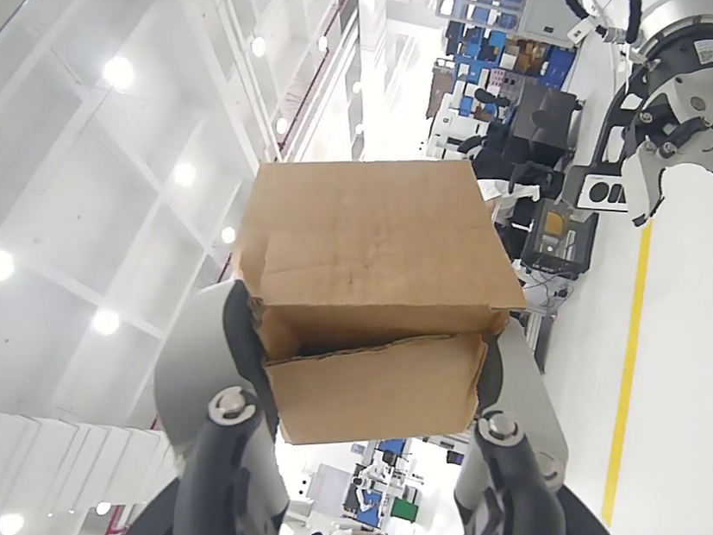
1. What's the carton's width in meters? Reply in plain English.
To grasp the carton, the gripper must open about 0.072 meters.
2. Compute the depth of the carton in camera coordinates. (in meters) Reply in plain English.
The image puts the carton at a depth of 0.111 meters.
